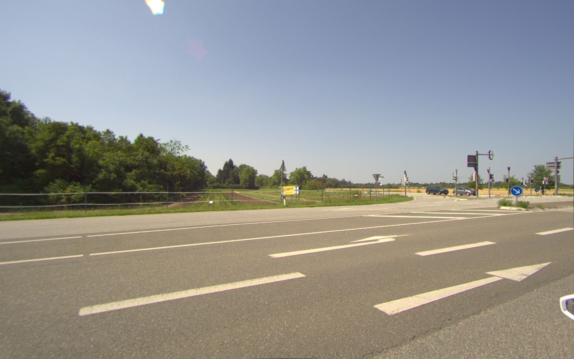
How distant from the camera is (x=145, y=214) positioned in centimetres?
1303

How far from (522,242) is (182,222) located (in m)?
9.88

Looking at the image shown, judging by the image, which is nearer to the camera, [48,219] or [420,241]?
[420,241]

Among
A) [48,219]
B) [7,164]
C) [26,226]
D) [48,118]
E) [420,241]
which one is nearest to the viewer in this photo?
[420,241]

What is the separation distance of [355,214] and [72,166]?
39.3 metres

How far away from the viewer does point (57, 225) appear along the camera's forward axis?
9239 mm

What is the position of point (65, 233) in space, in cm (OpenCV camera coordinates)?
(-564, 125, 740)

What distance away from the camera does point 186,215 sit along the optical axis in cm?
1258

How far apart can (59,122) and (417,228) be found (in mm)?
44683

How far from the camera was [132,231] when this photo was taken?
7841mm

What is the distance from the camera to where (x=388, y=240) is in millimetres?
7356

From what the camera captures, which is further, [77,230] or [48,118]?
[48,118]

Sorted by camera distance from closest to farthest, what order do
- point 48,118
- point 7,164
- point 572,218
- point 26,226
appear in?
point 26,226 < point 572,218 < point 7,164 < point 48,118

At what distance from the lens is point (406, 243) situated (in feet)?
23.5

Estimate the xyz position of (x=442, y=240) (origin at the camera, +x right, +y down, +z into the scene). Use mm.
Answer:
(3974, 1460, 7652)

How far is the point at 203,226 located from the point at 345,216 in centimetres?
580

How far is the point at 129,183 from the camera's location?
3941 cm

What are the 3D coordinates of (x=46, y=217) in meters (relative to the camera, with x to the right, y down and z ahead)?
(-9.82, 1.40, 11.92)

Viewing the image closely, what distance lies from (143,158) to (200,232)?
163 feet

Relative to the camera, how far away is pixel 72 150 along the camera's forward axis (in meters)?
38.1

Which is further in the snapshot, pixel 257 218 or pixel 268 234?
pixel 257 218

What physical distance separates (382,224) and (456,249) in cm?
347

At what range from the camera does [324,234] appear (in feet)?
26.0
